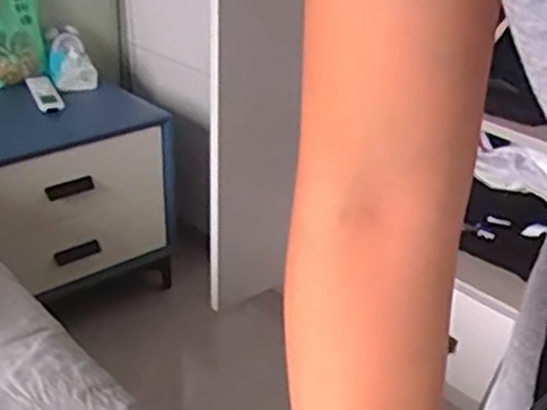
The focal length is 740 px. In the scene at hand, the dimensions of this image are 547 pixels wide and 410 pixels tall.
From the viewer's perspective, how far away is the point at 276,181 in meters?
1.249

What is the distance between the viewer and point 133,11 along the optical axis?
6.043 feet

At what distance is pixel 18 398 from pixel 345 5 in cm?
65.2

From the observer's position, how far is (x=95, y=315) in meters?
1.636

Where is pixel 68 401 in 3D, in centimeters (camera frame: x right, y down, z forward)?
(-21.5, 20.7, 76.2)

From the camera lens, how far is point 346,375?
0.970 ft

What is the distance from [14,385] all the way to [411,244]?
63.2cm

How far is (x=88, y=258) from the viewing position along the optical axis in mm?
1616

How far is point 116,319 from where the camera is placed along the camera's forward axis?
1664mm

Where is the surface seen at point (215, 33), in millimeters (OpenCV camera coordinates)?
(-79, -230, 1037)

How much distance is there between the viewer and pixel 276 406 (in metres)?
1.497

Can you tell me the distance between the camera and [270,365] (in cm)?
155.3

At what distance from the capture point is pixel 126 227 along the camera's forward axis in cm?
166.3

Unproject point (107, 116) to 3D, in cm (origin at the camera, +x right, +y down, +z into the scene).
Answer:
(-35.1, -18.3, 160.8)
